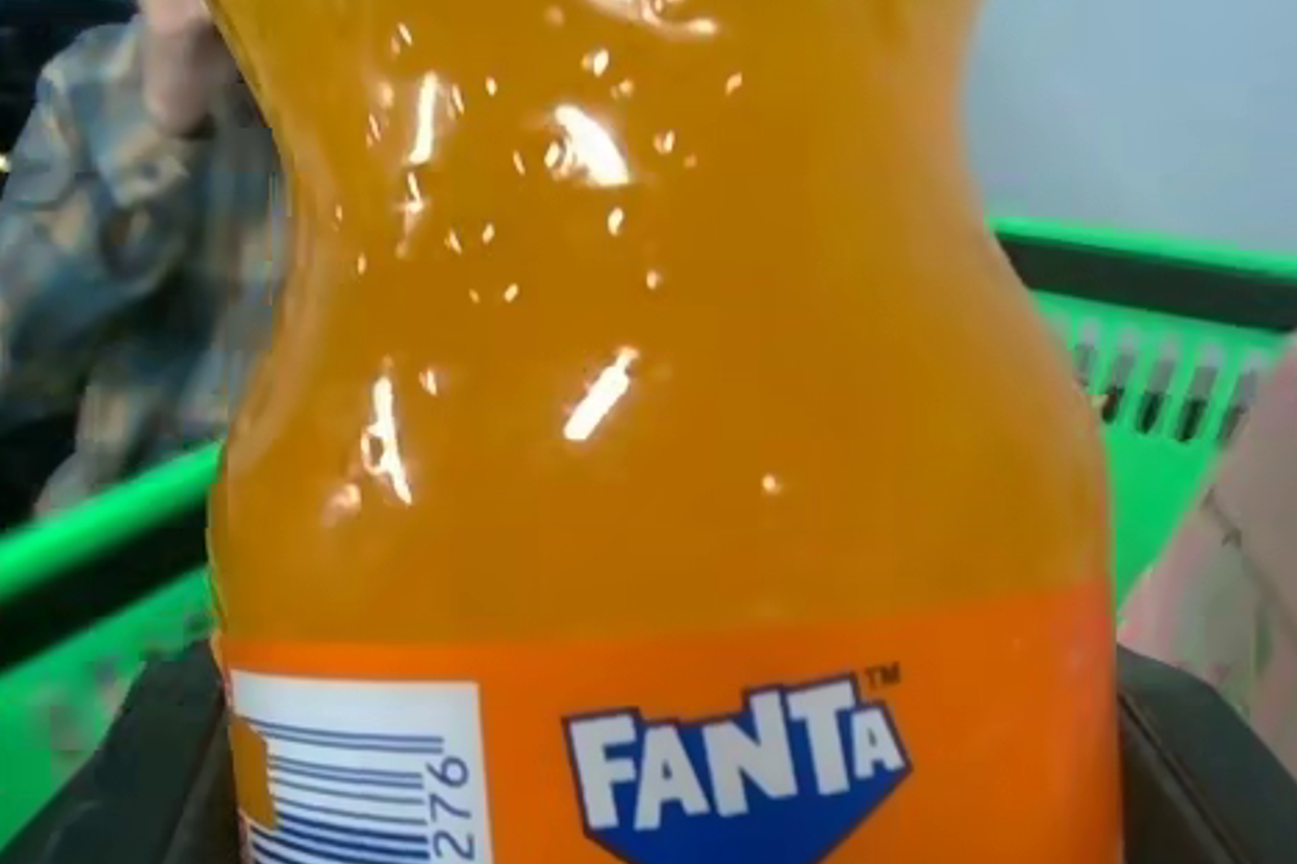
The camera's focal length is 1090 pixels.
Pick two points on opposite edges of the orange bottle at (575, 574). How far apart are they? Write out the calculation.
Physical size ≈ 5.7 cm
Edges: (217, 593), (1110, 548)
Size in the image = √((1110 - 217)² + (593 - 548)²) = 894 px
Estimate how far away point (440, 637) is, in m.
0.06
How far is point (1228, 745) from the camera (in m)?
0.07
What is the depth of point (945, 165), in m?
0.07
